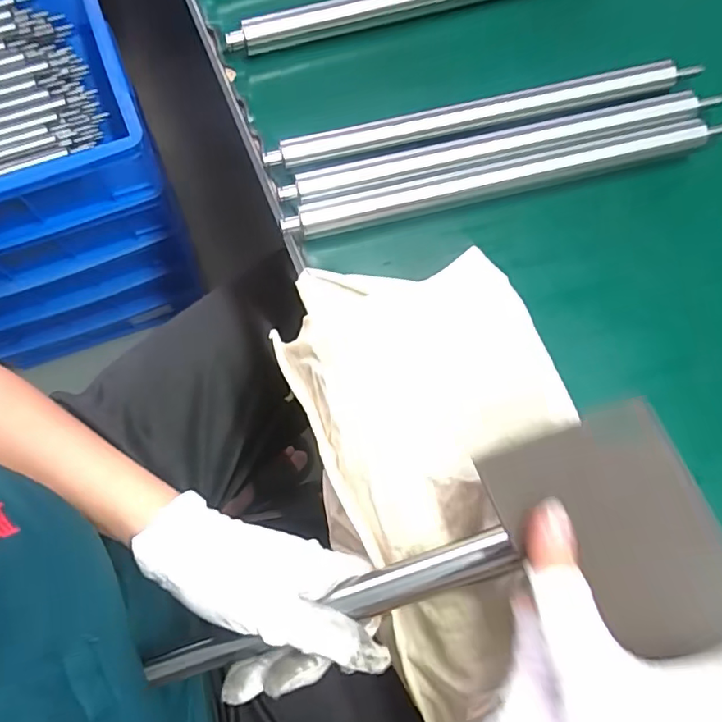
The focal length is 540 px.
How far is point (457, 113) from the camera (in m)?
0.310
